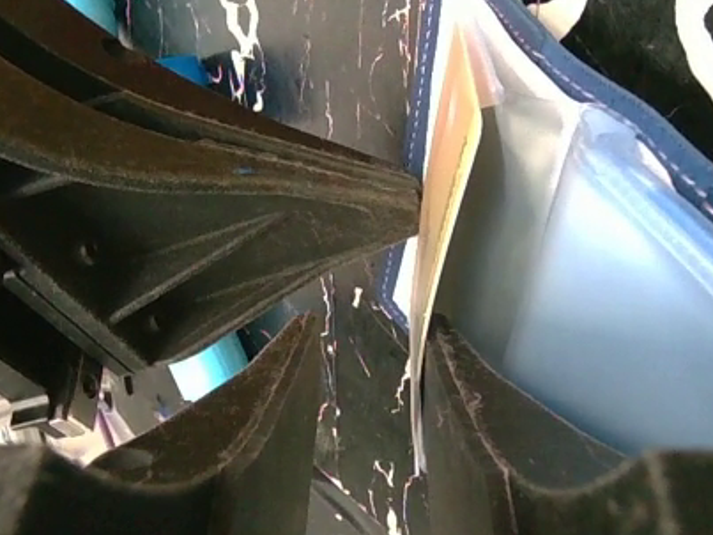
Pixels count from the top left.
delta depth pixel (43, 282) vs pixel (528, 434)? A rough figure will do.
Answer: 0.06 m.
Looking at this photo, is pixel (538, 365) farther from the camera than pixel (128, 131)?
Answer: Nope.
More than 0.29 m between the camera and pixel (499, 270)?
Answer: Nope.
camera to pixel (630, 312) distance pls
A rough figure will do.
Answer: 0.10 m.
